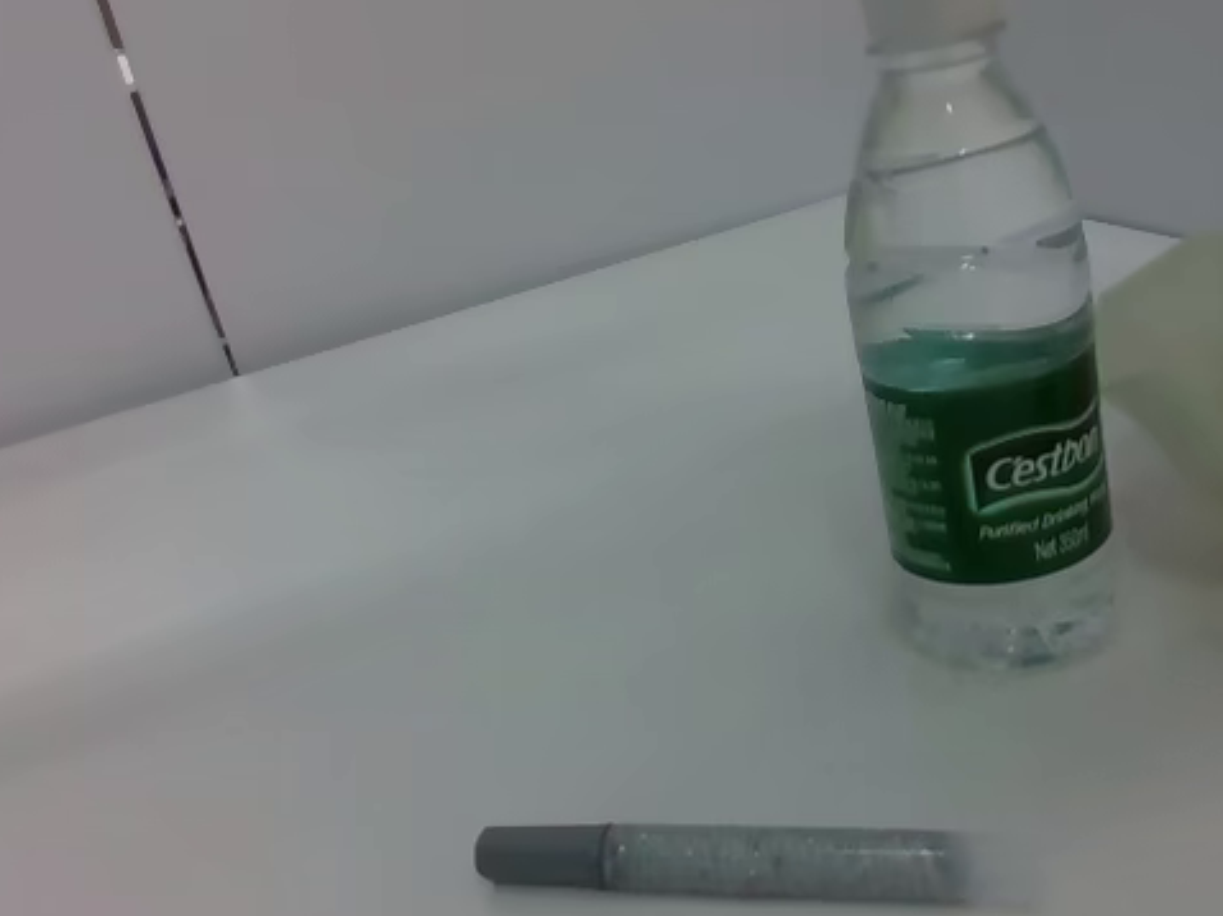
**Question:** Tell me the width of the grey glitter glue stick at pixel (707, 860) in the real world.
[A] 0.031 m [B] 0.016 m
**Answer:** B

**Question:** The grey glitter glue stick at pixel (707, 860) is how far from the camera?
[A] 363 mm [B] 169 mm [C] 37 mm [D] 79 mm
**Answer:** A

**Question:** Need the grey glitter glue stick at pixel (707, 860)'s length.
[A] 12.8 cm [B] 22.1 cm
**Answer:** A

